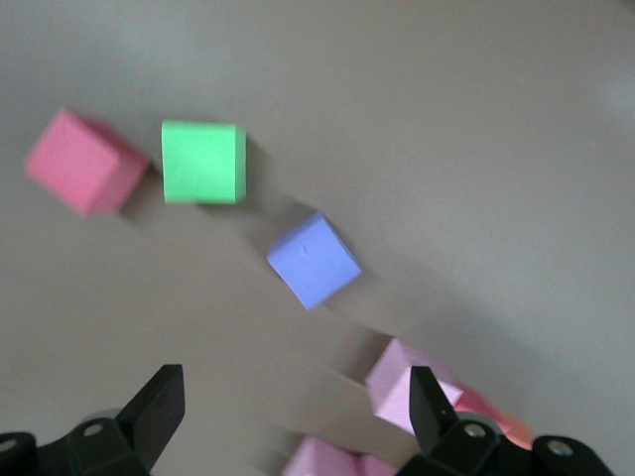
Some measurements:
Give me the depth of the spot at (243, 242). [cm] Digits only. 39.3
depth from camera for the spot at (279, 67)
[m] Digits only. 0.363
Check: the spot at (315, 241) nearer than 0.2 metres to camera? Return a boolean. False
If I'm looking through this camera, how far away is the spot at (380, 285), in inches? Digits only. 16.0
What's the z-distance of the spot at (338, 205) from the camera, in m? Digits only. 0.389
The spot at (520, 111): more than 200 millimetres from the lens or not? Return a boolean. True
